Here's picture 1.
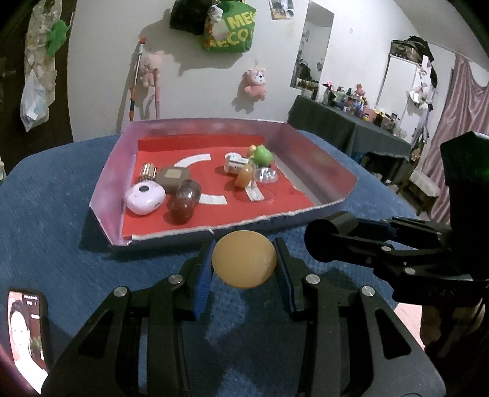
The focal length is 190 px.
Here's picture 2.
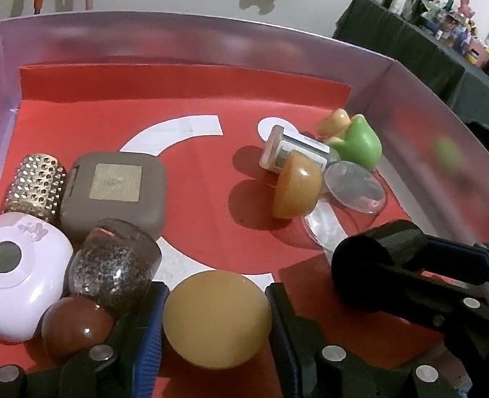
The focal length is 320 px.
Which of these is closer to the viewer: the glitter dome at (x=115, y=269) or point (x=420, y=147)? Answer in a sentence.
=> The glitter dome at (x=115, y=269) is closer.
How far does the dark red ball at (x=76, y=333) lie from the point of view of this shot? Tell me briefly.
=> Roughly 83 millimetres.
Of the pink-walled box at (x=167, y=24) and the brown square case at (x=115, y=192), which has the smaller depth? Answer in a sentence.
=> That's the brown square case.
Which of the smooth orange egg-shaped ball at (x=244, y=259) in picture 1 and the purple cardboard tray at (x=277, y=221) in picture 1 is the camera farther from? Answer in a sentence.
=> The purple cardboard tray is the more distant one.
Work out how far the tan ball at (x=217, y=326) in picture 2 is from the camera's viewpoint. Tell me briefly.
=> Approximately 101 millimetres.
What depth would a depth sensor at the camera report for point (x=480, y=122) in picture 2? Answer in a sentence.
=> It's about 1046 millimetres away.
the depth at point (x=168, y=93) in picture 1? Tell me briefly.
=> About 1108 millimetres from the camera.
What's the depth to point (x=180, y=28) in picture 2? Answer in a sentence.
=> The depth is 181 millimetres.
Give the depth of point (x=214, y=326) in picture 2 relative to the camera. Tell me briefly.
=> Maybe 101 millimetres.
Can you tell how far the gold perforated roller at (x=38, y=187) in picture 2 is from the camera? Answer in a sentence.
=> It's roughly 116 millimetres from the lens.
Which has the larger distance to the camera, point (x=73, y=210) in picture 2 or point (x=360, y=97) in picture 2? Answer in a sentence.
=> Point (x=360, y=97) in picture 2 is the farther one.
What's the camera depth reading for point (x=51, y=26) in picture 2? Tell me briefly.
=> 145 millimetres from the camera.
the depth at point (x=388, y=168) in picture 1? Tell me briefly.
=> Somewhere near 1605 millimetres.
